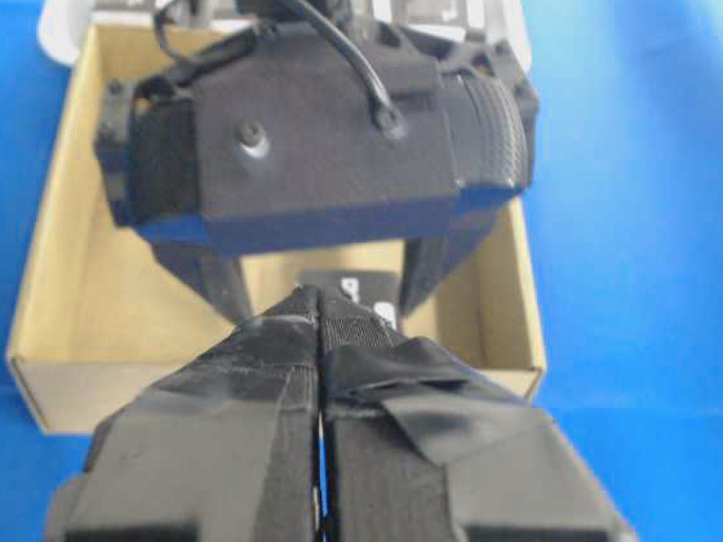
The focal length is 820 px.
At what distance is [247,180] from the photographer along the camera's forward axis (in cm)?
20.0

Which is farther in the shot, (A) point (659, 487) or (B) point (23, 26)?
(B) point (23, 26)

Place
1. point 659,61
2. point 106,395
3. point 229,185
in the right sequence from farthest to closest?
1. point 659,61
2. point 106,395
3. point 229,185

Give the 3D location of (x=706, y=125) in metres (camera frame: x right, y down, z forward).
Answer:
(0.218, -0.092, 0.525)

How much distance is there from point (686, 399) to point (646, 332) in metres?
0.040

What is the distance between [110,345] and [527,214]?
24.0cm

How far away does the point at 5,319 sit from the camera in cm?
39.4

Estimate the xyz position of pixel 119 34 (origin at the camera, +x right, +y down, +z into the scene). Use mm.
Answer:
(-127, -124, 426)

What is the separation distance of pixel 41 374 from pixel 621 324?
28.8 centimetres

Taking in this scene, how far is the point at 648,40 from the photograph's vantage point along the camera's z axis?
22.22 inches

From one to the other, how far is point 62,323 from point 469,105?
0.787ft

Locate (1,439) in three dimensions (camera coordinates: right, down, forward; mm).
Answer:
(-161, 75, 360)

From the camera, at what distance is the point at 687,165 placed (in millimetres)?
506

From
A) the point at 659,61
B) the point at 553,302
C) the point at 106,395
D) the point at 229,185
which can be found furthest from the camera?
the point at 659,61

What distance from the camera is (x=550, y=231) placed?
18.39 inches

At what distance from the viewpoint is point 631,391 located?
413 mm

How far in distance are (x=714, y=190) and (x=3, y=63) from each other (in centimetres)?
43.3

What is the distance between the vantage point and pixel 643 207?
485 millimetres

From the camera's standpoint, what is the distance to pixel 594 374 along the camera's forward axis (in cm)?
41.7

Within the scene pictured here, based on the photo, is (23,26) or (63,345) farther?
(23,26)

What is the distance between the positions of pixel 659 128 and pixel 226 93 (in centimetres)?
38.9

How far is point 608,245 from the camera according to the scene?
0.466m

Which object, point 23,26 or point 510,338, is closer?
point 510,338
